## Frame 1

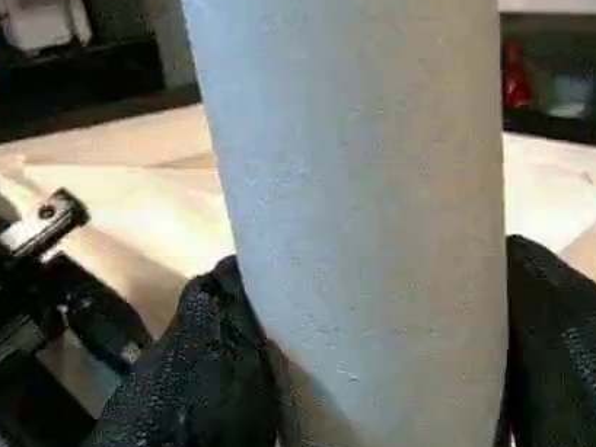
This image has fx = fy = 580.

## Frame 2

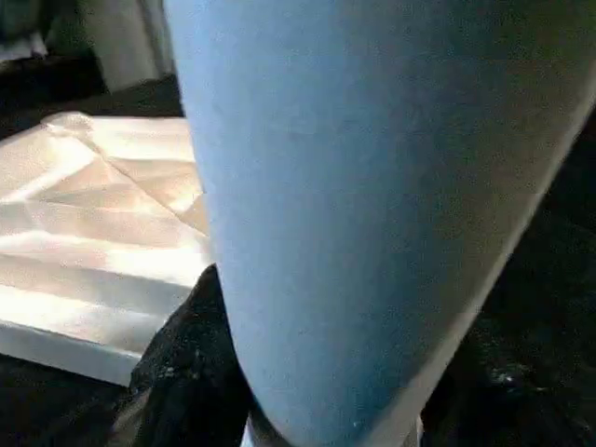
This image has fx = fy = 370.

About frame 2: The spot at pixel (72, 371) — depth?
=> 22.4 cm.
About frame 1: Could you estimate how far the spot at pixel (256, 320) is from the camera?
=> 8.1 cm.
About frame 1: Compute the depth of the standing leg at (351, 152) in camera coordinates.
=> 6.3 cm.
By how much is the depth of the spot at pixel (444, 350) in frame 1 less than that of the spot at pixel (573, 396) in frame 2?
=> 13.2 cm.
